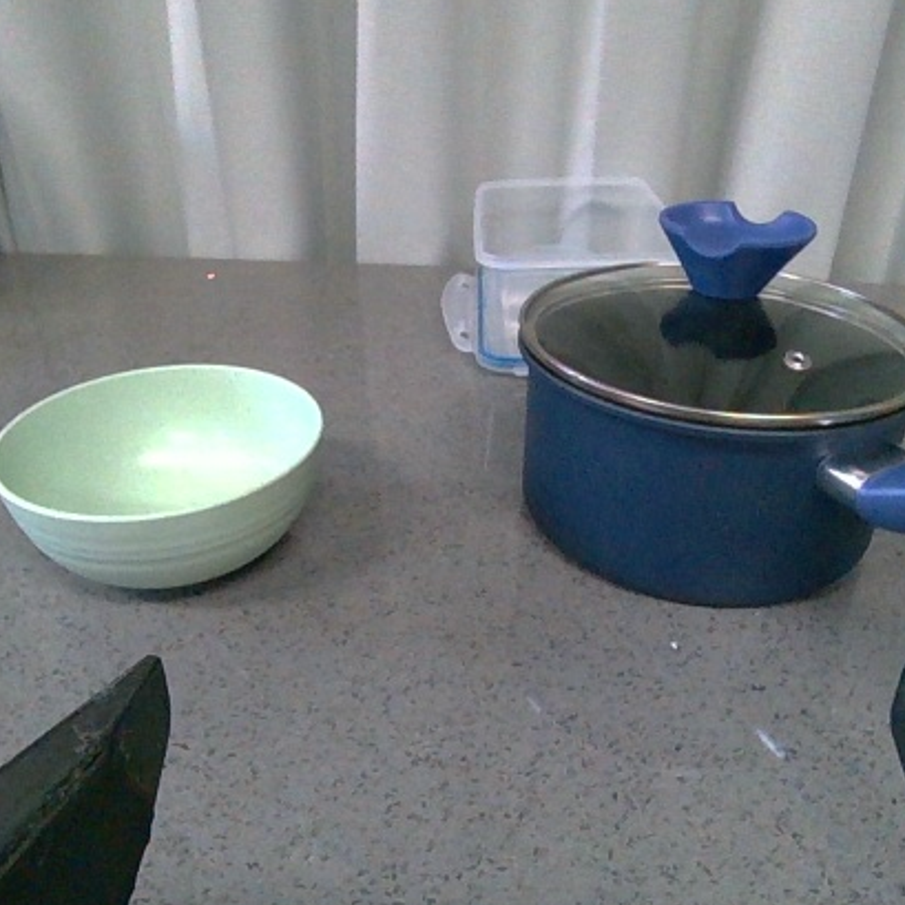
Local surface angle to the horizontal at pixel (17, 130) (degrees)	83 deg
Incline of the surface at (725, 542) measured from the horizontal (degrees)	85 deg
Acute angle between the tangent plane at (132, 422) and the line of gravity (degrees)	20 deg
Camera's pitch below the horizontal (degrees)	29 deg
